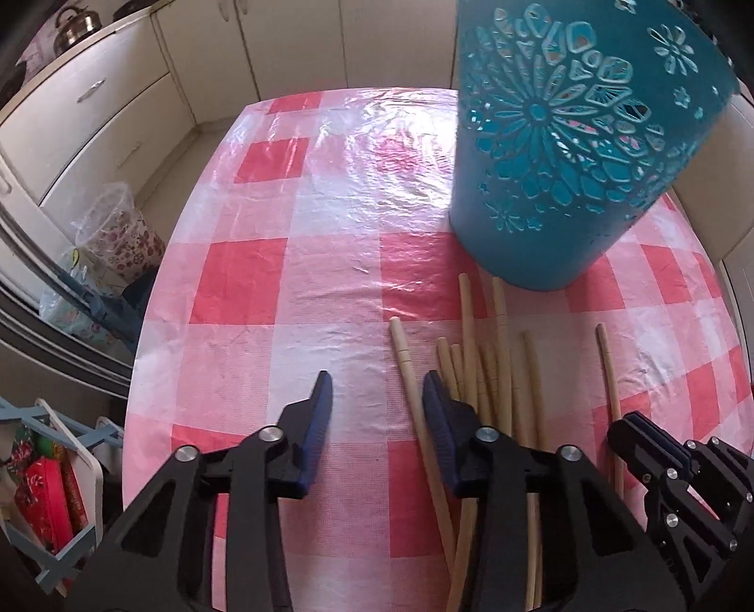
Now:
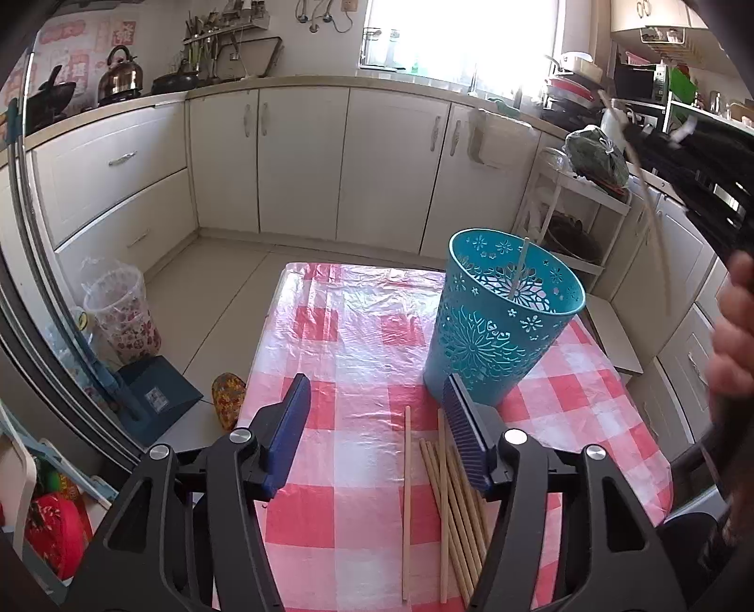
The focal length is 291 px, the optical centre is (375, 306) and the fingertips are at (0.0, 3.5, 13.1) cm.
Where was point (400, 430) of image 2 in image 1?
[399, 319]
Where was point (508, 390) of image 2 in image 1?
[609, 242]
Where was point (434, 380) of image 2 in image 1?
[469, 221]
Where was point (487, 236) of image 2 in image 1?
out of view
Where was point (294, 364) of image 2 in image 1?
[228, 219]
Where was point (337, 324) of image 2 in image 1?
[305, 153]
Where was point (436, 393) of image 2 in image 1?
[473, 245]
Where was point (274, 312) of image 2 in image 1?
[216, 158]
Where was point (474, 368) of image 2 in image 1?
[547, 172]
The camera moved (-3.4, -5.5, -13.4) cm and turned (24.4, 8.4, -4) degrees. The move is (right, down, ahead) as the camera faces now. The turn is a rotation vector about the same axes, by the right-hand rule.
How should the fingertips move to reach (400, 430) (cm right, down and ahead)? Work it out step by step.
Match in image 1: (399, 319)
Lens distortion: small
Without the rotation = (399, 319) rotated by (-24.4, -8.4, 4) degrees = (350, 454)
Shift in x = 350 - 400 = -50 px
Pixels from centre = 350 - 375 = -25 px
Depth = (focal length · move right - pixels from centre · move ahead) / shift = (291 · (-3.4) - (-25) · (-13.4)) / (-50) = (-989.4 - 335) / (-50) = -1324.4 / (-50) = 26.5 cm
Right of the camera ≈ 2.5 cm
Down from the camera ≈ 12.1 cm
From the fingertips = (right, down, depth) - fingertips = (2.5, 12.1, 26.5) - (0.0, 3.5, 13.1) = (2.5, 8.6, 13.4) cm
Would closing now pinch that exact spot? no
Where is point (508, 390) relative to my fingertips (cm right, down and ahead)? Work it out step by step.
Match in image 1: (609, 242)
Lens distortion: too large to triangulate
Depth by eye ≈ 25.0 cm
Right of the camera ≈ 12.8 cm
Down from the camera ≈ 8.1 cm
From the fingertips = (right, down, depth) - fingertips = (12.8, 8.1, 25.0) - (0.0, 3.5, 13.1) = (12.8, 4.6, 11.9) cm
Would closing now pinch that exact spot? no
